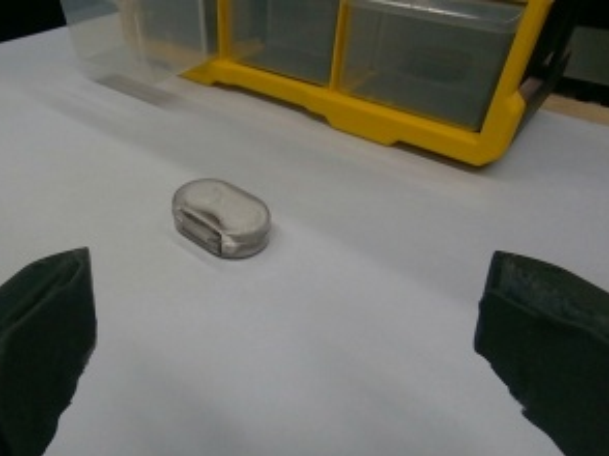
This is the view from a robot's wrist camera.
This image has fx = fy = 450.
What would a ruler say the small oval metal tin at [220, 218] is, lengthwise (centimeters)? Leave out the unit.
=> 6.4
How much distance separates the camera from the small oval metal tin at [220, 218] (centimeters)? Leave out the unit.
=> 25.6
